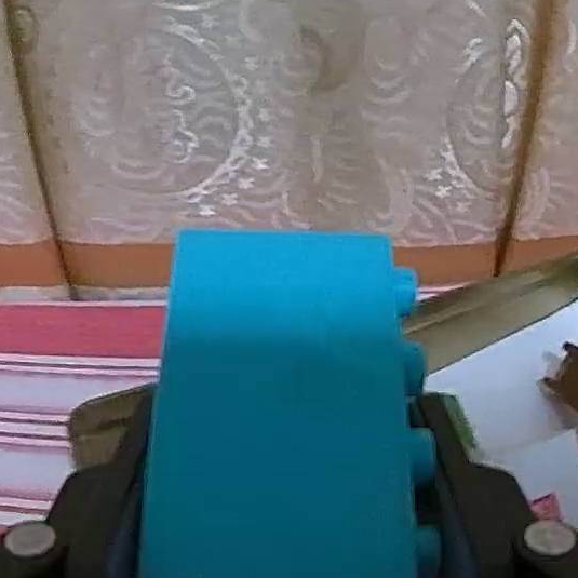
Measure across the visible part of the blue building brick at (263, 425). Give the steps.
True span ≈ 3.7 cm
Endpoints: (151, 422), (413, 431)
Apparent span = √((413 - 151)² + (431 - 422)²) = 262 px
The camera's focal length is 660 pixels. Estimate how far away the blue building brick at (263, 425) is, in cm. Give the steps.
Distance = focal length · true span / apparent span = 660 · 3.7 / 262 = 9.3 cm
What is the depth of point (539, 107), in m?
0.354
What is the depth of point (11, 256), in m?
0.372
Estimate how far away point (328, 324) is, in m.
0.100
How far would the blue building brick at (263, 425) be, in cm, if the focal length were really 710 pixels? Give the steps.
Distance = focal length · true span / apparent span = 710 · 3.7 / 262 = 10.0 cm
